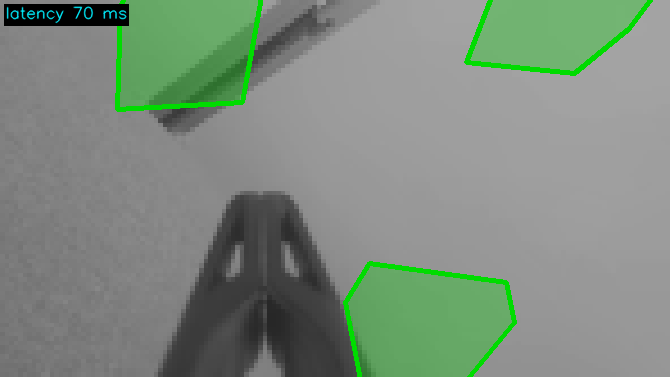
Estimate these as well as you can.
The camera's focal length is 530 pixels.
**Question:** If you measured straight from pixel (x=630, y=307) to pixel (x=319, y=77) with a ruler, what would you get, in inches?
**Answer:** 27.7 inches.

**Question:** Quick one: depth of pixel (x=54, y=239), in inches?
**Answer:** 9.0 inches.

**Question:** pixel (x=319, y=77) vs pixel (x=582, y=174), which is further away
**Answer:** Pixel (x=582, y=174).

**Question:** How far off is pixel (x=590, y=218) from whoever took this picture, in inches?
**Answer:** 34.7 inches.

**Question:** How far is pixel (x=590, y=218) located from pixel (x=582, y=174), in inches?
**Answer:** 3.4 inches.

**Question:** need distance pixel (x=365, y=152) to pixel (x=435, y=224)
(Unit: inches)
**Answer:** 6.9 inches.

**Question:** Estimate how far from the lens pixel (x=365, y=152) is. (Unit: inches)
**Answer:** 30.6 inches.

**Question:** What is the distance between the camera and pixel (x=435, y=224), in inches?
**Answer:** 33.9 inches.

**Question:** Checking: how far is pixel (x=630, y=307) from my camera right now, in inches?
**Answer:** 39.2 inches.

